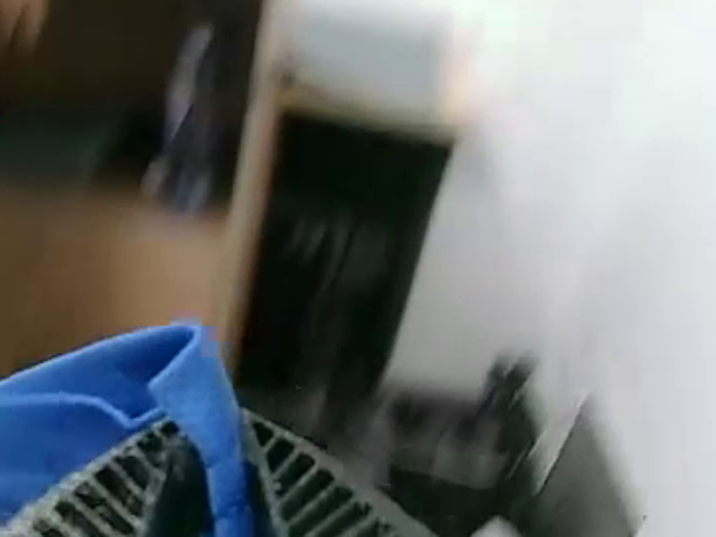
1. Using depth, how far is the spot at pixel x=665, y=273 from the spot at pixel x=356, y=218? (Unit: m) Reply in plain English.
Around 0.40 m.
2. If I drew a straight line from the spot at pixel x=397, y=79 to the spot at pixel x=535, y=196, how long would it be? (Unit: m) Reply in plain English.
I'd say 0.28 m.
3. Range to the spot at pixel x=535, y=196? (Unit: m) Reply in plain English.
Roughly 1.34 m.
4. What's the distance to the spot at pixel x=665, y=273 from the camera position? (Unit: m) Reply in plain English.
The camera is 1.04 m from the spot at pixel x=665, y=273.
